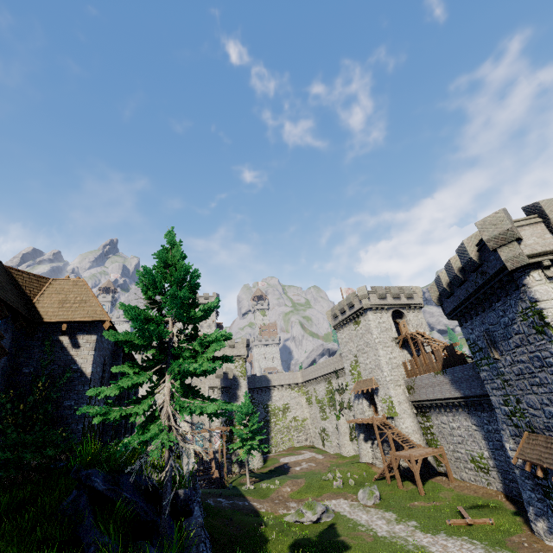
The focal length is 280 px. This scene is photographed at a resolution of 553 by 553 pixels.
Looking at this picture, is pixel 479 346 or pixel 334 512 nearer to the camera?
pixel 479 346

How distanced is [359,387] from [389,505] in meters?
16.0

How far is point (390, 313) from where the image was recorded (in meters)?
40.4

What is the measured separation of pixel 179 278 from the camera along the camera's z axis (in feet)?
32.8

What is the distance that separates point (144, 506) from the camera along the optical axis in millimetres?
7273

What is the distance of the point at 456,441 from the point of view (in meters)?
27.9

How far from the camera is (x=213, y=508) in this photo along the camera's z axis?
84.2 ft

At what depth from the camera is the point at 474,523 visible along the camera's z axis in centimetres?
1927

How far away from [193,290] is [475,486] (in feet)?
103

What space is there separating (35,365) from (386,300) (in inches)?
1545

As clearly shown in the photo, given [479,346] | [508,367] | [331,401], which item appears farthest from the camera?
[331,401]

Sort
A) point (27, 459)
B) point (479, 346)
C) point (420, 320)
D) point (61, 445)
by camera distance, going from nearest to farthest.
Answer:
point (27, 459) < point (61, 445) < point (479, 346) < point (420, 320)

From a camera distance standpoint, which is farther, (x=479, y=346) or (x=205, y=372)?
(x=479, y=346)

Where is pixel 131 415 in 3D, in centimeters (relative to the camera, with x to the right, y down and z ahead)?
(-475, 455, 908)

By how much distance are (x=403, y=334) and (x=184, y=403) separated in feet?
118

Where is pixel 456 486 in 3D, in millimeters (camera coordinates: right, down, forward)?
(16818, 19642, 25812)

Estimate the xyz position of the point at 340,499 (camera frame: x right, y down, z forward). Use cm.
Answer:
(657, 2278, 2820)

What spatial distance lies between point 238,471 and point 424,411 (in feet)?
108

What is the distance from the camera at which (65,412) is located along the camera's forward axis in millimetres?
11734

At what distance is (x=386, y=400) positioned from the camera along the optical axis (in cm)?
3562

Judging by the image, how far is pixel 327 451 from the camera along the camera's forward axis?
182 feet

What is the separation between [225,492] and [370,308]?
1131 inches

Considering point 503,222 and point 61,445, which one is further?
point 503,222
